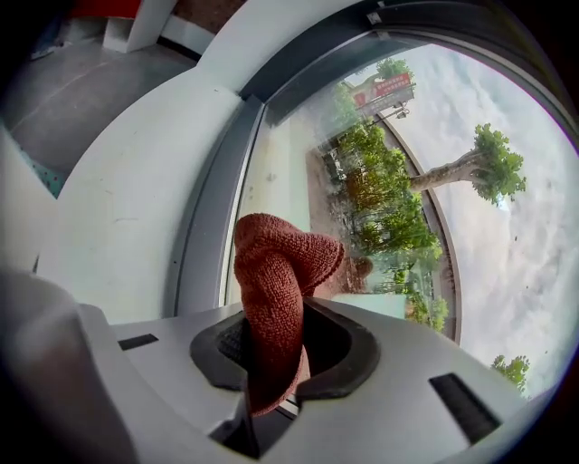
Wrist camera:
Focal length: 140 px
Not the pixel distance, the real one: how far is the rust-red cloth at <276, 272> from the point at <327, 242>?
(a) 4 cm
(b) 2 cm
Answer: a
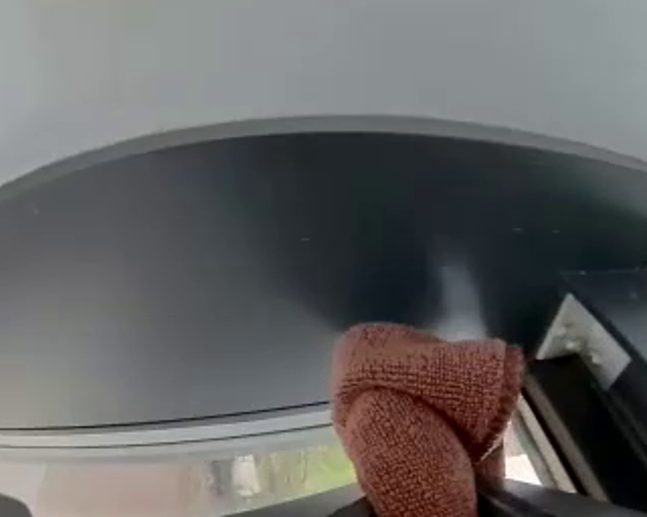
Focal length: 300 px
Not the pixel distance, the real one: how far is the point at <419, 324> from the rust-red cloth at <417, 503>?
(a) 5 cm
(b) 7 cm
Answer: b
